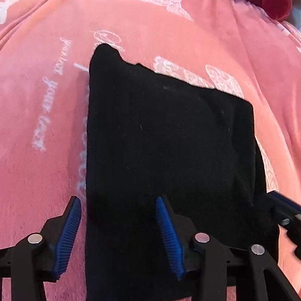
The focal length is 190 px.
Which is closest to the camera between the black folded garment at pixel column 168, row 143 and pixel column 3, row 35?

black folded garment at pixel column 168, row 143

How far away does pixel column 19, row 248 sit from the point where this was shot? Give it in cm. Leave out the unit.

5.8

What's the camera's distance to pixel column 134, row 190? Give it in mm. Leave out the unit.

141

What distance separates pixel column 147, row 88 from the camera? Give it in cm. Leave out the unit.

18.5

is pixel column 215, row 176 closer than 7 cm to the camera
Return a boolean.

False

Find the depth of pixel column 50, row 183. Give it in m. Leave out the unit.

0.153

